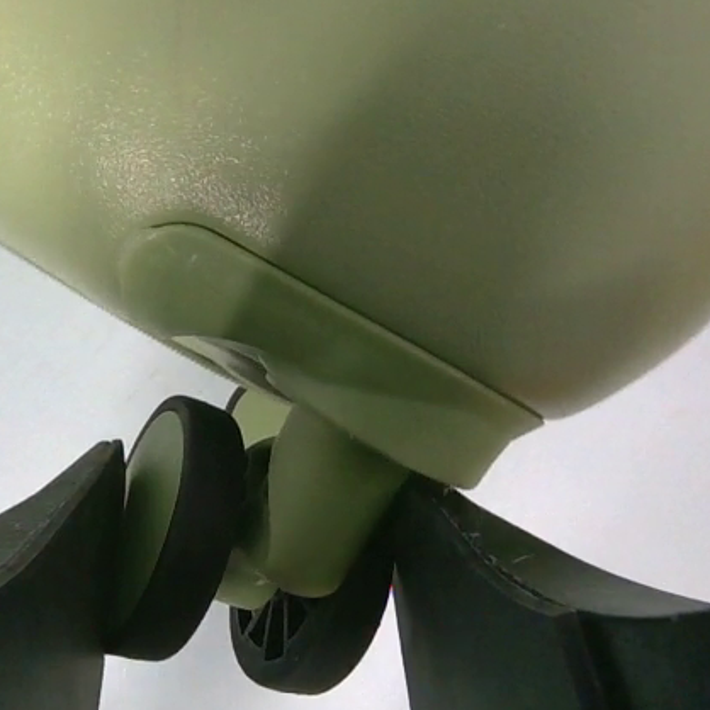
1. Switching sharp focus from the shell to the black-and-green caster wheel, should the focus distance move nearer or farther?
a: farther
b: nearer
a
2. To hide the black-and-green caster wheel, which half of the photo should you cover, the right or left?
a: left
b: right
a
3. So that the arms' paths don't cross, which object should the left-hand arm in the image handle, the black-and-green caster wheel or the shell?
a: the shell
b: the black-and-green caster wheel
b
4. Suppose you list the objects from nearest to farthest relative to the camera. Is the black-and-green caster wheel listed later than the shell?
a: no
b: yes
b
